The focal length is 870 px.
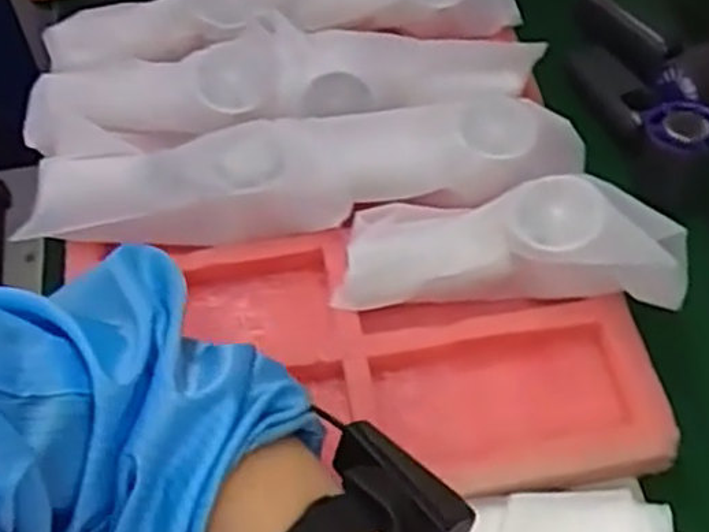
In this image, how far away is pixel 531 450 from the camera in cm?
47.4

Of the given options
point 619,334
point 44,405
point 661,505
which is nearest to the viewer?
point 44,405

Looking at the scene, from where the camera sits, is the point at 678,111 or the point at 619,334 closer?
the point at 619,334

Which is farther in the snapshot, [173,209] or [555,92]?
[555,92]

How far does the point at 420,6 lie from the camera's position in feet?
2.11

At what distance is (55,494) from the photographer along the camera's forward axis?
34.4 centimetres

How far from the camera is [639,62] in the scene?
0.66 metres

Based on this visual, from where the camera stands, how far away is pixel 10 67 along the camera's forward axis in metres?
0.97

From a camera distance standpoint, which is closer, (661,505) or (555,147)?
(661,505)

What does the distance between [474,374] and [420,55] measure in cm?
22.1

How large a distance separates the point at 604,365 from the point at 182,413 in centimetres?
26.4

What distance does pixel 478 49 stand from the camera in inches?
23.19

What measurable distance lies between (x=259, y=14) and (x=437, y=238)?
0.21 m

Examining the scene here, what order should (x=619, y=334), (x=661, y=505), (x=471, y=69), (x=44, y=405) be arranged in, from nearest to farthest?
(x=44, y=405)
(x=661, y=505)
(x=619, y=334)
(x=471, y=69)

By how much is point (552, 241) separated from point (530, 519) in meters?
0.15

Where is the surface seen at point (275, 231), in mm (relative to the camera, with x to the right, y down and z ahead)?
(-49, -22, 548)

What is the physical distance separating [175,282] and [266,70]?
23.8 cm

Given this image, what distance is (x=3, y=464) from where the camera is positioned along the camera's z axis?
0.917 ft

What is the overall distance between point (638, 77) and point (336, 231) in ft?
0.93

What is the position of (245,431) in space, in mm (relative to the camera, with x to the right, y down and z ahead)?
(-46, 69, 366)

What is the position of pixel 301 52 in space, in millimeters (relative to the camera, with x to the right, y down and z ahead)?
(-35, -144, 586)

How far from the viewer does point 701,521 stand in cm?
48.3

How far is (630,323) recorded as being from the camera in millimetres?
508
